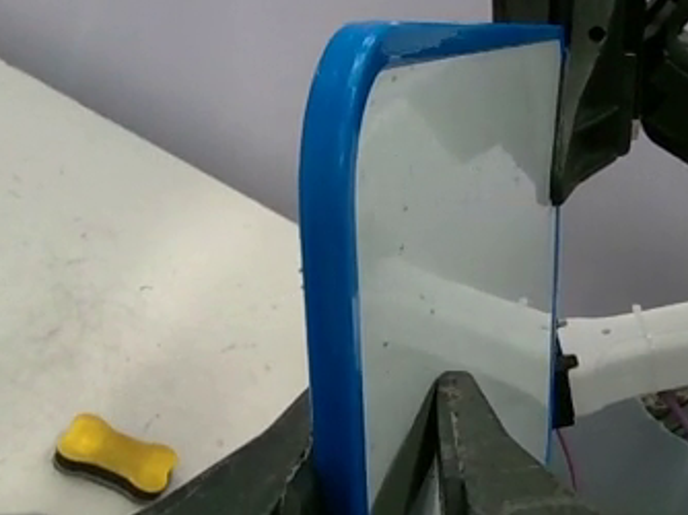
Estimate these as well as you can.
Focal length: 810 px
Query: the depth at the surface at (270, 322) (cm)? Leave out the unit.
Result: 73.5
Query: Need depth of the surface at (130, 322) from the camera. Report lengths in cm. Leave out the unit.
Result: 66.1
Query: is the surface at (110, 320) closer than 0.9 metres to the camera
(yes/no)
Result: Yes.
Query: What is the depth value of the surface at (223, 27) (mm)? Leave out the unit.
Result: 863
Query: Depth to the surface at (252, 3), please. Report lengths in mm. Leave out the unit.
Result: 845
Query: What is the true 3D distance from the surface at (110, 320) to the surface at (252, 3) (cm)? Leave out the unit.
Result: 37.3
